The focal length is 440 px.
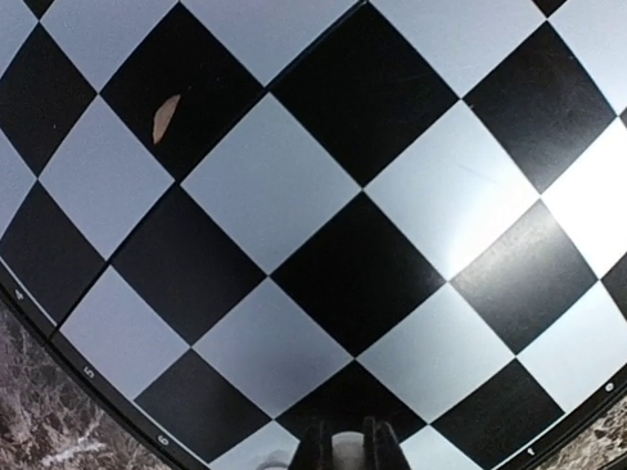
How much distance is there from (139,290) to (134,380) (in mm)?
31

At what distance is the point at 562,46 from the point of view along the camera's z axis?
3.50 inches

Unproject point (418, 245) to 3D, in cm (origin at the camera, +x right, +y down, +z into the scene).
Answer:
(2.5, 0.3, 10.4)

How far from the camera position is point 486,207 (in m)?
0.10

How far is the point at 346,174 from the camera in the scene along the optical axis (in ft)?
0.33

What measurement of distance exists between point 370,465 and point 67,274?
0.313 feet

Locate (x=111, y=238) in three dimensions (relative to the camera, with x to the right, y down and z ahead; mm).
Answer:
(-54, 1, 110)

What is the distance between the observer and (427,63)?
9.3 centimetres

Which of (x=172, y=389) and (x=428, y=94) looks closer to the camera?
(x=428, y=94)

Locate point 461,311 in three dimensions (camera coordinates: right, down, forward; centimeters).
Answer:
(3.8, 2.0, 10.7)

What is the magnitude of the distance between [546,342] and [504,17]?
0.09m

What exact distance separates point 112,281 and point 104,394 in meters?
0.04

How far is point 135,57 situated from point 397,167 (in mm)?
70

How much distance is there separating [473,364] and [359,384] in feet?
0.10

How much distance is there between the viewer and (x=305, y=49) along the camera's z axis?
0.10 meters

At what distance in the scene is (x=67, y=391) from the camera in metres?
0.14

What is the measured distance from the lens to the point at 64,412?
148 mm

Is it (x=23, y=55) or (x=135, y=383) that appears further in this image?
(x=135, y=383)

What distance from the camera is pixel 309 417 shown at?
0.12 m

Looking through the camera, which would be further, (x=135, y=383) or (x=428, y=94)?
(x=135, y=383)

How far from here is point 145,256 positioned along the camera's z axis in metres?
0.11
